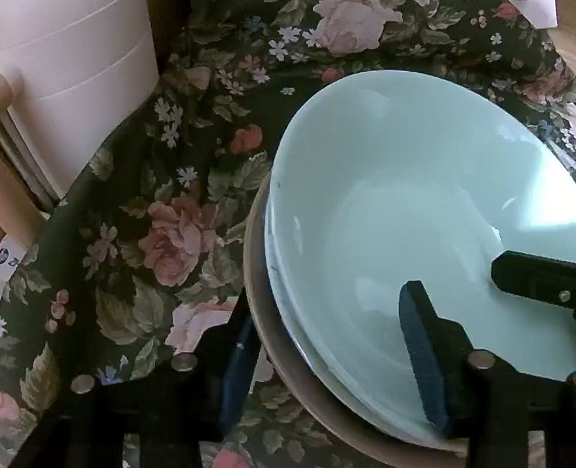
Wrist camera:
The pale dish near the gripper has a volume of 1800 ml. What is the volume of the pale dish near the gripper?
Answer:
1800 ml
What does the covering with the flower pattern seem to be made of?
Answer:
It seems to be made of printed fabric.
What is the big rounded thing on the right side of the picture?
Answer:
It is a pale blue-green dish that looks like a bowl, tilted up on its side.
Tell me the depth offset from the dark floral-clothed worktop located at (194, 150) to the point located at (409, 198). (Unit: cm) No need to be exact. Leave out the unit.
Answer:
-5
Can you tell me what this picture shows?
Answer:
Black gripper fingers are at a pale, glossy bowl-like dish tilted on its side over a dark cloth printed with pink flowers and green leaves.
